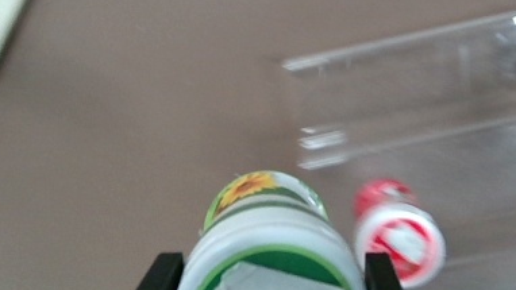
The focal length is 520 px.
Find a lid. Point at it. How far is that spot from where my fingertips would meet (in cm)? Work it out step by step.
Where the fingertips would meet: pixel (276, 271), depth ≈ 15.5 cm
Lid: pixel (403, 232), depth ≈ 34.6 cm
Ahead = object depth - fingertip depth = 34.6 - 15.5 = 19.1 cm
Right of the fingertips ≈ 7.2 cm
Down from the fingertips ≈ 4.0 cm
Straight-line distance = √(ahead² + right² + down²) = √(19.1² + 7.2² + 4.0²) = 20.8 cm
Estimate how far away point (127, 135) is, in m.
0.521
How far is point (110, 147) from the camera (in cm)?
52.3
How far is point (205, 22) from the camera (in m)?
0.507
